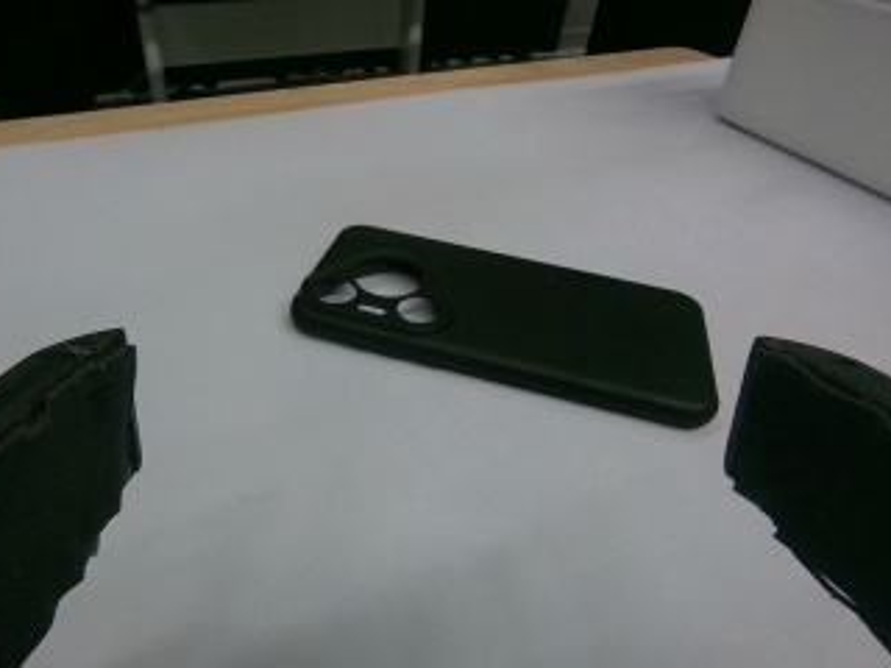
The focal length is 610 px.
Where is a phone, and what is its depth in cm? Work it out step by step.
Location: (583, 338)
Edge pixels: (315, 270), (712, 368)
Apparent size = √((712 − 315)² + (368 − 270)²) = 409 px
True size ≈ 16.0 cm
Distance = focal length × true size / apparent size = 610 × 16.0 / 409 = 23.9 cm
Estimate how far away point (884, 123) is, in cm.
35.5
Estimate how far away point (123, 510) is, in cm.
18.0
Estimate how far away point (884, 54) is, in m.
0.347
